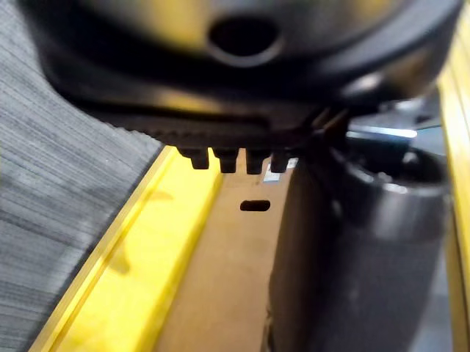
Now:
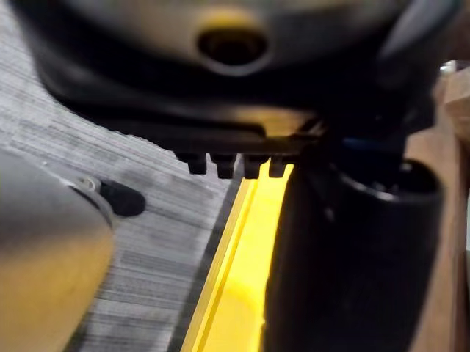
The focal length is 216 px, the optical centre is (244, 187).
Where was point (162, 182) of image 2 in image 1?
[26, 183]
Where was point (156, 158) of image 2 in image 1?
[25, 153]
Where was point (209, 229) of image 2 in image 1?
[82, 249]
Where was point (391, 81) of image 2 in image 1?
on the gripper
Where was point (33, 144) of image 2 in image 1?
out of view
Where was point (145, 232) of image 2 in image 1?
out of view
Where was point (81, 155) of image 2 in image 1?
out of view
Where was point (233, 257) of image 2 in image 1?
[97, 280]
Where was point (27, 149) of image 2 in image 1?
out of view
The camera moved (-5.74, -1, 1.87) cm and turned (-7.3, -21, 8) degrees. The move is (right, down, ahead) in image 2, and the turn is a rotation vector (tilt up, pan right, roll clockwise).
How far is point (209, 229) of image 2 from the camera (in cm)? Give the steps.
Same point in image 1: (82, 249)
Lens distortion: small
Without the rotation = (82, 249) rotated by (7.3, 21, -8) degrees = (191, 225)
Parallax in x = 191 - 209 = -18 px
Pixels from centre = 191 - 244 = -53 px
Depth = (focal length × move right - pixels from centre × move ahead) / parallax = (216 × (-5.74) - (-53) × 1.87) / (-18) = (-1239.84 - (-99.11)) / (-18) = -1140.73 / (-18) = 63.4 cm
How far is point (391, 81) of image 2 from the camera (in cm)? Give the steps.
Same point in image 1: it moves with the camera, so can't triangulate
Estimated depth ≈ 4.4 cm
